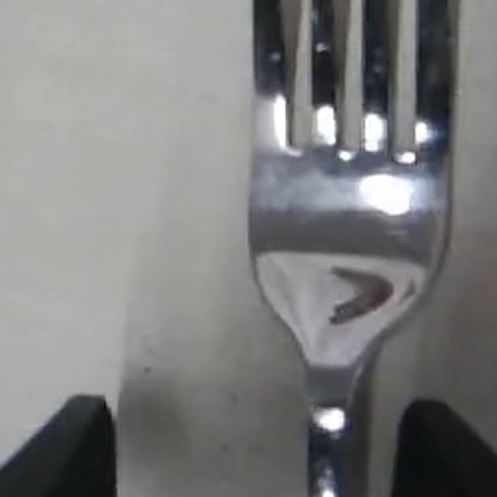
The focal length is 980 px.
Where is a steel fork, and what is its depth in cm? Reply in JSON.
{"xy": [348, 218], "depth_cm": 12.5}
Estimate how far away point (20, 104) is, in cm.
13.6
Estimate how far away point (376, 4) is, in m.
0.123
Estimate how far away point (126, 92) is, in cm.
13.2
